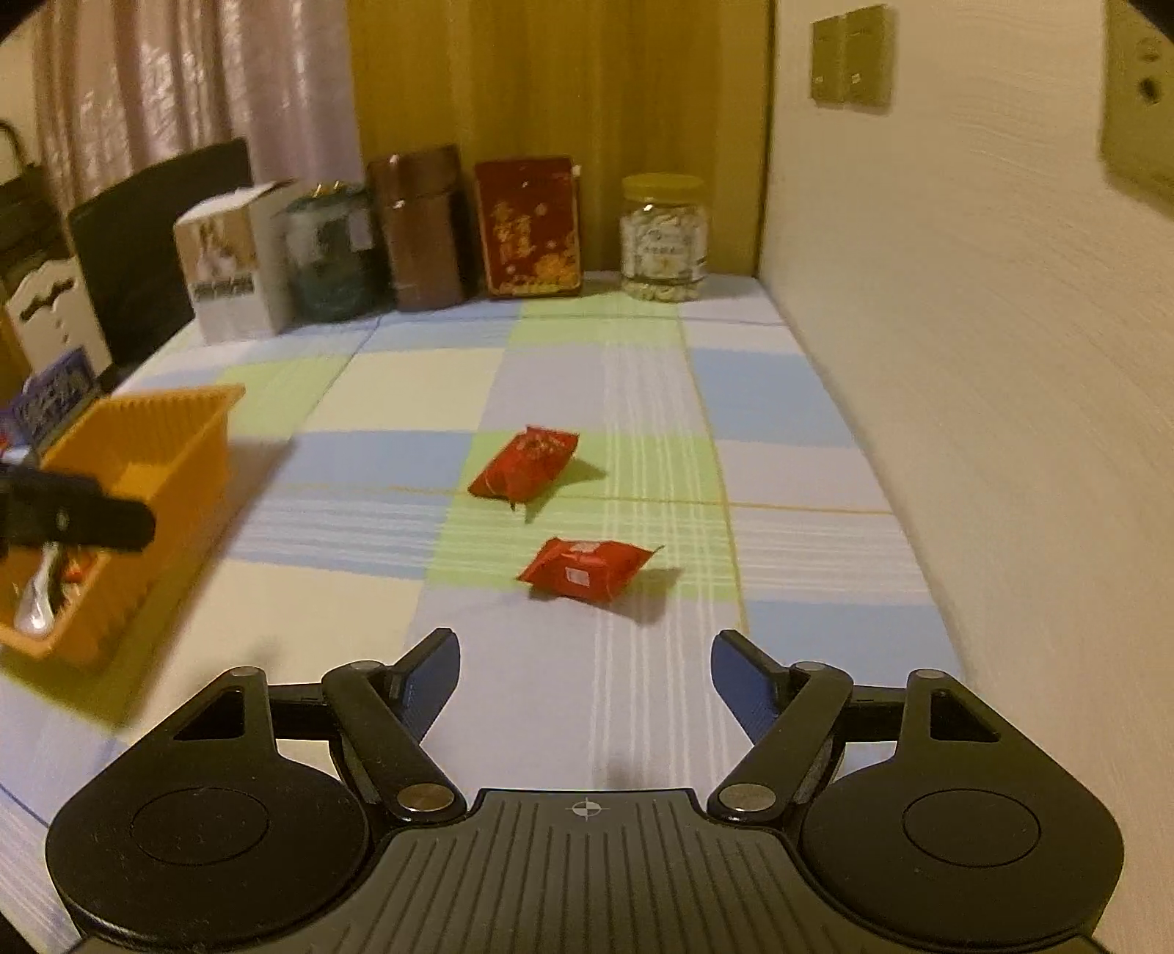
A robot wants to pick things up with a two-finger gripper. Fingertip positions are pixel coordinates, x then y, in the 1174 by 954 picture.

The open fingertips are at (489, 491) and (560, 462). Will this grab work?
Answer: No

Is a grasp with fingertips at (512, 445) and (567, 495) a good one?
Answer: Yes

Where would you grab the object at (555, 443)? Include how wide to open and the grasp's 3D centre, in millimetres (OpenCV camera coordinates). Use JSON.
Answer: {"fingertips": [[462, 493], [586, 456]], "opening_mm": 88, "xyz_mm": [-39, -22, 361]}

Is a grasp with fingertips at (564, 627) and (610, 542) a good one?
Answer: Yes

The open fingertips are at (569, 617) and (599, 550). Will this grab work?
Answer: Yes

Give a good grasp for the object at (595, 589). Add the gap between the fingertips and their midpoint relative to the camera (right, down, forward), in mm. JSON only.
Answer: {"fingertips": [[513, 557], [660, 601]], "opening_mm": 86, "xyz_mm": [-1, 38, 294]}

